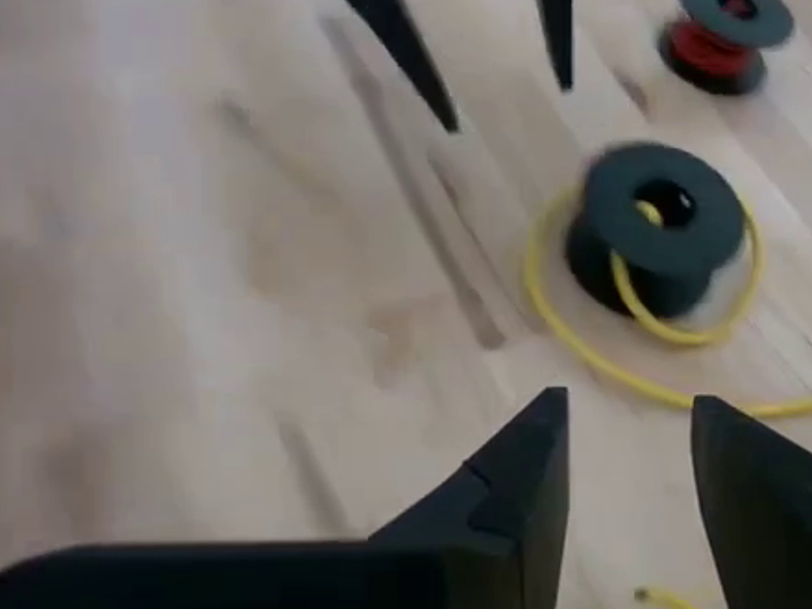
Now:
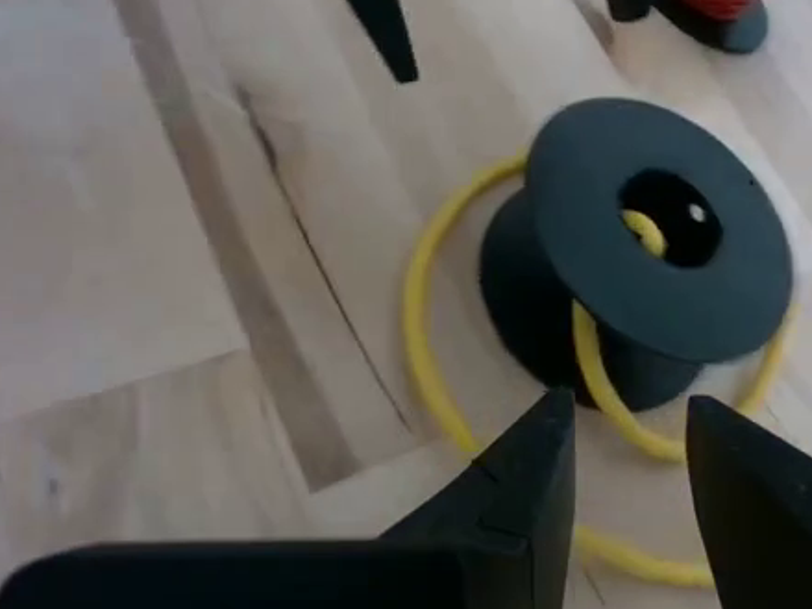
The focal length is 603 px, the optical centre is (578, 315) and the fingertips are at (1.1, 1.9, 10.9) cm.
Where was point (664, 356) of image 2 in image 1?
[673, 280]
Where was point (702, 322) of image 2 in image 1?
[683, 256]
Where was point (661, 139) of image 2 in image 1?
[662, 162]
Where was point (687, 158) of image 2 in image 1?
[679, 171]
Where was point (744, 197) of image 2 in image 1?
[715, 189]
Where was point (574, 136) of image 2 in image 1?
[608, 167]
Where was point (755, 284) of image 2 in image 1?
[717, 234]
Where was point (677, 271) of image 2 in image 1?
[667, 230]
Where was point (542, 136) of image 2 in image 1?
[592, 170]
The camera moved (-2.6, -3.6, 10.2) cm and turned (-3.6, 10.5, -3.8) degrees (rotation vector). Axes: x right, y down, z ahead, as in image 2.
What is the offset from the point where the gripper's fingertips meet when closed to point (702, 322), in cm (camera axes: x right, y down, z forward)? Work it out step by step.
Same point in image 1: (683, 256)
Lens distortion: small
Corrected for the turn = (683, 256) rotated by (3.6, -10.5, 3.8) degrees = (577, 222)
Disparity in x = 577 - 702 = -125 px
Pixels from centre = 577 - 578 = -1 px
Depth = (focal length · move right - pixels from centre · move ahead) / disparity = (603 · (-2.6) - (-1) · 10.2) / (-125) = (-1567.8 - (-10.2)) / (-125) = -1557.6 / (-125) = 12.5 cm
Right of the camera = (x - centre x) · depth / focal length = (702 - 578) · 12.5 / 603 = 2.6 cm
Down from the camera = (y - centre y) · depth / focal length = (322 - 315) · 12.5 / 603 = 0.1 cm
From the fingertips = (right, down, depth) - fingertips = (2.6, 0.1, 12.5) - (1.1, 1.9, 10.9) = (1.5, -1.8, 1.6) cm
Between the fingers? no
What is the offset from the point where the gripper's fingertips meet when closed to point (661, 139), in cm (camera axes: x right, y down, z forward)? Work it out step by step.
Same point in image 1: (662, 162)
Lens distortion: small
Corrected for the turn = (662, 162) rotated by (3.6, -10.5, 3.8) degrees = (563, 125)
Disparity in x = 563 - 661 = -98 px
Pixels from centre = 563 - 578 = -15 px
Depth = (focal length · move right - pixels from centre · move ahead) / disparity = (603 · (-2.6) - (-15) · 10.2) / (-98) = (-1567.8 - (-153)) / (-98) = -1414.8 / (-98) = 14.4 cm
Right of the camera = (x - centre x) · depth / focal length = (661 - 578) · 14.4 / 603 = 2.0 cm
Down from the camera = (y - centre y) · depth / focal length = (139 - 315) · 14.4 / 603 = -4.2 cm
From the fingertips = (right, down, depth) - fingertips = (2.0, -4.2, 14.4) - (1.1, 1.9, 10.9) = (0.9, -6.1, 3.5) cm
Between the fingers? no
